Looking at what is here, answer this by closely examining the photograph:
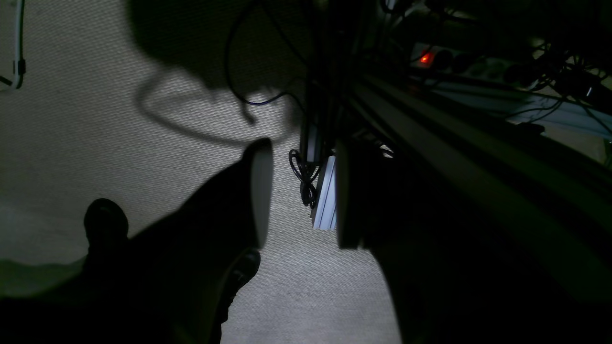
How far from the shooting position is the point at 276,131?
0.626m

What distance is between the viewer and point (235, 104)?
1.957ft

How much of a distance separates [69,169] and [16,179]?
6.70 inches

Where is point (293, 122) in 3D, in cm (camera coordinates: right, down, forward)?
(-4.2, -12.4, 61.6)

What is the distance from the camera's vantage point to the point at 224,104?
59.7cm

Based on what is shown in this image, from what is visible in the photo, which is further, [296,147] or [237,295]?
[237,295]

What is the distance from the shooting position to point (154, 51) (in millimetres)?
547

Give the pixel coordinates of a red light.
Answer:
(426, 58)

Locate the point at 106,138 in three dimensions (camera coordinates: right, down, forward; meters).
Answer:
(-0.503, -0.090, 0.633)

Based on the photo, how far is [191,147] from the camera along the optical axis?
0.644 metres

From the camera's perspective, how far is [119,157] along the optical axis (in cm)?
65.6

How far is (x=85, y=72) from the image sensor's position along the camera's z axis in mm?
565

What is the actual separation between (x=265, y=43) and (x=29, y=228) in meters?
0.889

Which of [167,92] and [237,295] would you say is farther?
[237,295]

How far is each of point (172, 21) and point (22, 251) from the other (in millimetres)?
886

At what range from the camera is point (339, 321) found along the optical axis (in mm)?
972

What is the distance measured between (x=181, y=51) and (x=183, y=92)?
0.280ft
